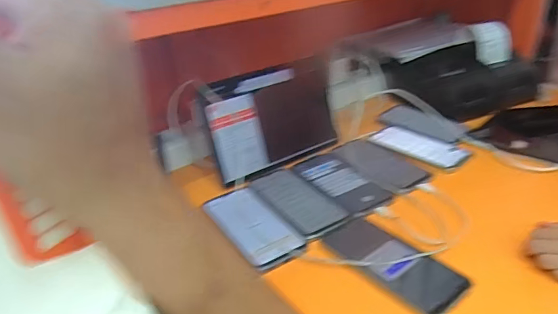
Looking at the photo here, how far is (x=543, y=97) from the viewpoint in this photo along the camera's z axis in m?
0.91

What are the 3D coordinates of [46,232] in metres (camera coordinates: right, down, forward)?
(-0.105, 0.034, 0.192)

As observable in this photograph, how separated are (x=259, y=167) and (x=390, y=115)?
0.982ft

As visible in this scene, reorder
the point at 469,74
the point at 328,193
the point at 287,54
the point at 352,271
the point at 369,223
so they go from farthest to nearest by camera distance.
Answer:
the point at 287,54 → the point at 469,74 → the point at 328,193 → the point at 369,223 → the point at 352,271

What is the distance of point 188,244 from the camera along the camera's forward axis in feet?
0.63

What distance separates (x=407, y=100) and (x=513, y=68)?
0.26m

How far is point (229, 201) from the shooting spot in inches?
24.69

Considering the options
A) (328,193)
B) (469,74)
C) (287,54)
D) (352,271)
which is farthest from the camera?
(287,54)

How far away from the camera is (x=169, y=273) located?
7.59 inches

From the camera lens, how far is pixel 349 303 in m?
0.46

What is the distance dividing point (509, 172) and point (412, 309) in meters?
0.33

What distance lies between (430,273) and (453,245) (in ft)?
0.18

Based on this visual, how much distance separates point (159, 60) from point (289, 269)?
1.490ft

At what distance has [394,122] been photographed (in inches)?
32.39

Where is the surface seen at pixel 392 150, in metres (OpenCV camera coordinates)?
(0.198, -0.012, 0.740)

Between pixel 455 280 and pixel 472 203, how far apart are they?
0.16m

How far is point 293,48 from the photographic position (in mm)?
1037

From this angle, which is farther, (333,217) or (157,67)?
(157,67)

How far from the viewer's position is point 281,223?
1.878 ft

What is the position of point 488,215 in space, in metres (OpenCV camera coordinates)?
(0.276, 0.077, 0.562)

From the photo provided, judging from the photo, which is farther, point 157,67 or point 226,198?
point 157,67

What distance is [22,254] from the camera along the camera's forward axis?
18.6cm

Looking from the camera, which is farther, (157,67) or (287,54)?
(287,54)
